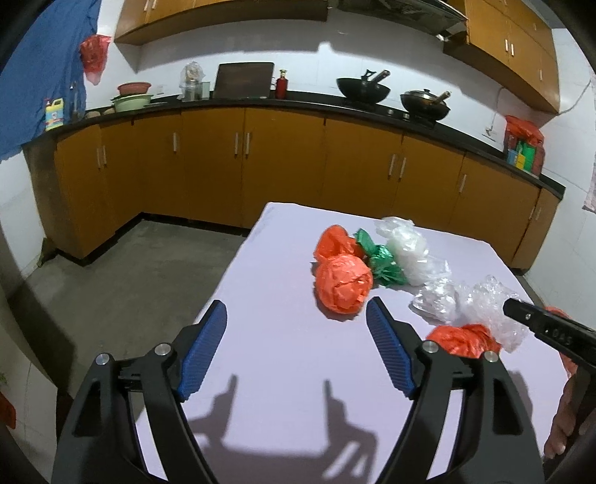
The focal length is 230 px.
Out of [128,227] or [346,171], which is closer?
[346,171]

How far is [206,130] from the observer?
101.8 cm

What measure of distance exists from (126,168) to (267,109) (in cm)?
93.1

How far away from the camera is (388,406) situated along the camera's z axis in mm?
160

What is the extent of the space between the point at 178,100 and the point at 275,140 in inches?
38.67

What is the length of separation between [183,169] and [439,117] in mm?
1535

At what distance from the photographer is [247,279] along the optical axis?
29.3cm

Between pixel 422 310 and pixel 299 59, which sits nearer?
pixel 422 310

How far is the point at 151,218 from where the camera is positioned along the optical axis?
140.3 centimetres

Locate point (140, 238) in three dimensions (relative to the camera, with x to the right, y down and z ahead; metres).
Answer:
(-1.006, -0.028, 1.221)

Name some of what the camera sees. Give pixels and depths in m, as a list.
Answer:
- pale purple table [283,372]: 0.188 m
- green foil wrapper [384,261]: 0.278 m
- flat red bag [462,337]: 0.175 m
- orange bag ball [343,285]: 0.236 m

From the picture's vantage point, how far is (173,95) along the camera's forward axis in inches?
54.31

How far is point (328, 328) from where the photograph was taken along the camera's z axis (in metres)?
0.241

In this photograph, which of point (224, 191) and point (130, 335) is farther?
point (224, 191)

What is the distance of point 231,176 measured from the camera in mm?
1141

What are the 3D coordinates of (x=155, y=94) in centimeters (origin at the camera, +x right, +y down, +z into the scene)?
(-121.1, -126.2, 136.5)

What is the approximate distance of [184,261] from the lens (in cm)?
110.7

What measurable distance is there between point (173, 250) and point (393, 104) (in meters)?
1.724
